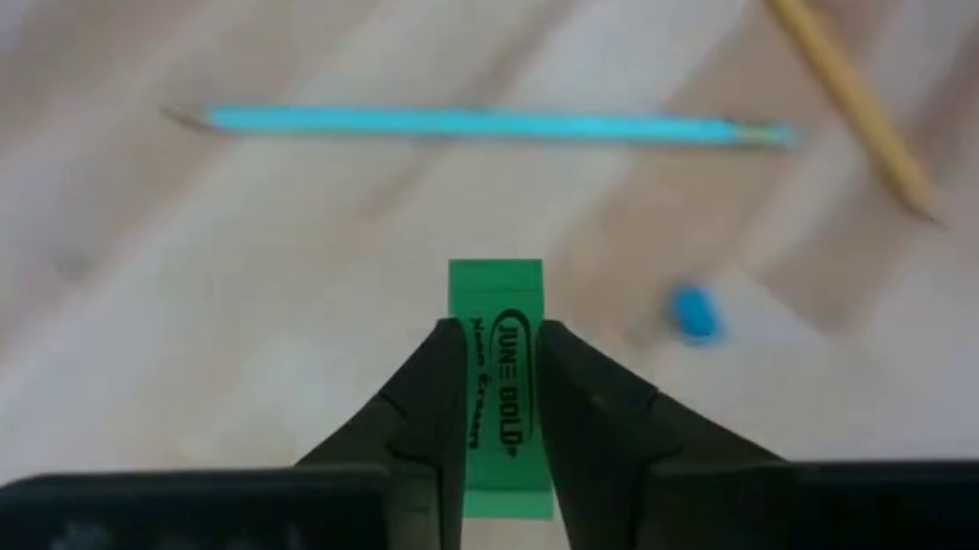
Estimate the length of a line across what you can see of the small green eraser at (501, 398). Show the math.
Physical span: about 4.6 cm
Edge pixels: (494, 259), (507, 517)
Span in pixels = sqrt((507 - 494)^2 + (517 - 259)^2) = 258 px
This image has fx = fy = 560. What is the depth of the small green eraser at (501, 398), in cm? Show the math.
Distance from the camera = focal length * physical span / span in pixels = 560 * 4.6 / 258 = 10.0 cm
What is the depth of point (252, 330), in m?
0.152
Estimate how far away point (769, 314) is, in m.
0.167
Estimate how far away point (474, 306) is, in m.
0.106
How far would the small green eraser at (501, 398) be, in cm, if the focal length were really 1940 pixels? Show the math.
Distance from the camera = focal length * physical span / span in pixels = 1940 * 4.6 / 258 = 34.6 cm
